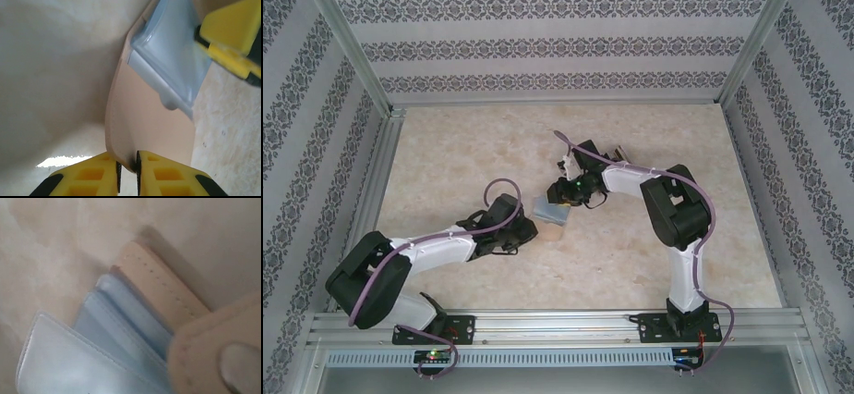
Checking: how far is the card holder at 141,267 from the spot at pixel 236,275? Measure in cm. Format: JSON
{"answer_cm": 3.1}
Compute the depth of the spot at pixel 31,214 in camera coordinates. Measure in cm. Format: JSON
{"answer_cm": 14.4}
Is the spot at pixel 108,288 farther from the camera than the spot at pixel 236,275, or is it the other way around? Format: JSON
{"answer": "spot at pixel 108,288"}
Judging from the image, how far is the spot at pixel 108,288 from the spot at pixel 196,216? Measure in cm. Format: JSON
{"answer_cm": 3.8}
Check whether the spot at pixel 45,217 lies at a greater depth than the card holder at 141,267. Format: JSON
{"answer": true}
